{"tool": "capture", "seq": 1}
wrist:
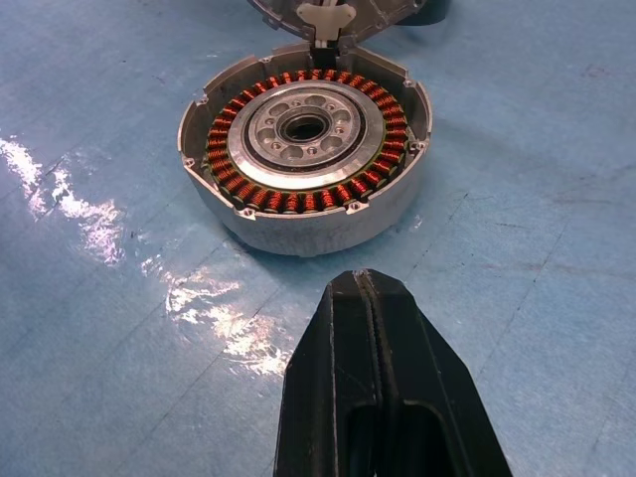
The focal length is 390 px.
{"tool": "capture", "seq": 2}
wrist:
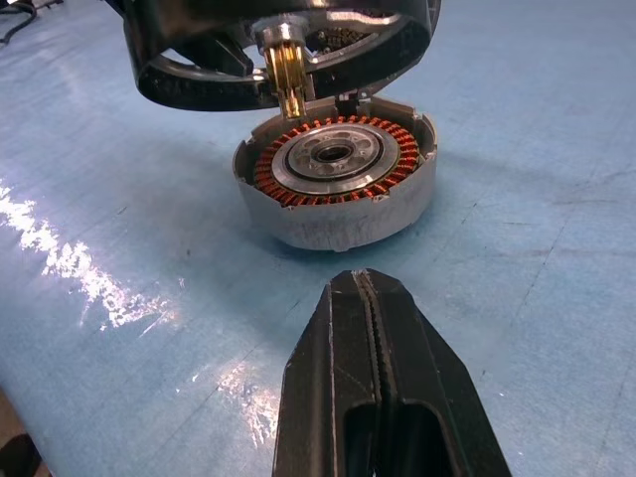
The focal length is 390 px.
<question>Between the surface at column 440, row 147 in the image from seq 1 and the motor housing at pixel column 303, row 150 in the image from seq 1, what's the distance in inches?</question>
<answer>3 inches</answer>
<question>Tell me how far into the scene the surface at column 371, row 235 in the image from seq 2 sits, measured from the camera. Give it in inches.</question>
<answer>7 inches</answer>
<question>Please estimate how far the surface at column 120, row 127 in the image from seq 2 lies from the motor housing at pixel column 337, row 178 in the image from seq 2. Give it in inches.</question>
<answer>9 inches</answer>
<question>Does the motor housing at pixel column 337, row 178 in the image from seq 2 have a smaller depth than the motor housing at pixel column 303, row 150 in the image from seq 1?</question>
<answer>No</answer>
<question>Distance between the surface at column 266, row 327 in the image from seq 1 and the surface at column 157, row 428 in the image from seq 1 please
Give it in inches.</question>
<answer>2 inches</answer>
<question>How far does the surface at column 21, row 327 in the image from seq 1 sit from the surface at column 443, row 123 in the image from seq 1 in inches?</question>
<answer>8 inches</answer>
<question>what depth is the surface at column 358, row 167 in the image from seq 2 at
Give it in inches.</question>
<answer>7 inches</answer>
